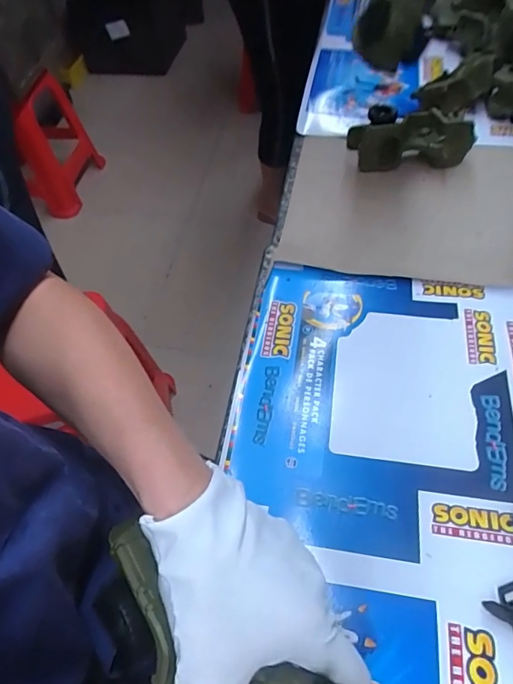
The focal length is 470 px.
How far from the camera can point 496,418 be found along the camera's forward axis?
0.508 m

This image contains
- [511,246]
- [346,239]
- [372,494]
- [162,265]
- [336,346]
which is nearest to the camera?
[372,494]

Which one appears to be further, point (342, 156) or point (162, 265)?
point (162, 265)

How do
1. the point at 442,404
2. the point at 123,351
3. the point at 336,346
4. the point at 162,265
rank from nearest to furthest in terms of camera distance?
the point at 123,351 < the point at 442,404 < the point at 336,346 < the point at 162,265

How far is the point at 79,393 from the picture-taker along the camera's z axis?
0.278 meters

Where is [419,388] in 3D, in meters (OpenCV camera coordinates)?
(0.186, 0.053, 0.532)

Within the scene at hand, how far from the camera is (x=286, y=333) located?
59.1 cm

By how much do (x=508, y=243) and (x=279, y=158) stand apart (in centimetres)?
97.6

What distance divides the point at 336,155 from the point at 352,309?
0.325 meters

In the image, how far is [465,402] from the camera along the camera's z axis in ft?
1.701

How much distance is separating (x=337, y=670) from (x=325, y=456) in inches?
10.55

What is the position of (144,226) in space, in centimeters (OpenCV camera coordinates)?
(-49.0, -50.6, 204.2)

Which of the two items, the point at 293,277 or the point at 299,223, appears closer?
the point at 293,277

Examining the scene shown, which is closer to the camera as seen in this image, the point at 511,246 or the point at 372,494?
the point at 372,494

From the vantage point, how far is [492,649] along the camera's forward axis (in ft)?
1.277

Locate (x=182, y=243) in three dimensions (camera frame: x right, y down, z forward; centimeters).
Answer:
(-32.5, -43.4, 205.8)

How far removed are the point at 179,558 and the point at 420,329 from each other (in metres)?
0.444

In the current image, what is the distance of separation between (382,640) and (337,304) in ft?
1.207

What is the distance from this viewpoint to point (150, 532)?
233mm

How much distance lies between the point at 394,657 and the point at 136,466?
0.998 ft

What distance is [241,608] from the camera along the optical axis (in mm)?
217

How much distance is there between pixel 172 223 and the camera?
2.023 meters

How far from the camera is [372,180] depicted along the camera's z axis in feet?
2.460
